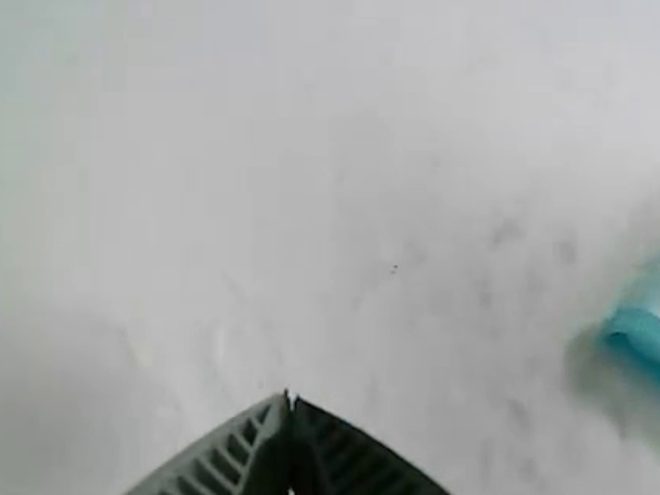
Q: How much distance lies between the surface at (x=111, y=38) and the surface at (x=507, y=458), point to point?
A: The straight-line distance between the surface at (x=111, y=38) and the surface at (x=507, y=458) is 0.256 m.
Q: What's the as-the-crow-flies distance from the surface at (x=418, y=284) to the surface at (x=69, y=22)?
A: The segment joining the surface at (x=418, y=284) and the surface at (x=69, y=22) has a length of 0.213 m.
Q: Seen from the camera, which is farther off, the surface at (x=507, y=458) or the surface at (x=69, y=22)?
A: For the surface at (x=507, y=458) versus the surface at (x=69, y=22), the deeper object is the surface at (x=69, y=22).
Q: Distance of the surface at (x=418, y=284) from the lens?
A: From where the picture was taken, the surface at (x=418, y=284) is about 0.275 m away.
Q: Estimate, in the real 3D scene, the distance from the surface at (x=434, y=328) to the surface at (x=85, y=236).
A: The vector from the surface at (x=434, y=328) to the surface at (x=85, y=236) has a length of 0.154 m.
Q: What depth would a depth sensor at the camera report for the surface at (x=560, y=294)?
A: The surface at (x=560, y=294) lies at roughly 0.265 m from the camera.
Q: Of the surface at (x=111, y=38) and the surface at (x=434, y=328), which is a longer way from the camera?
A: Between the surface at (x=111, y=38) and the surface at (x=434, y=328), the more distant from the lens is the surface at (x=111, y=38).
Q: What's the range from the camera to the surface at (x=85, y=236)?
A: Seen from the camera, the surface at (x=85, y=236) lies at a depth of 0.303 m.
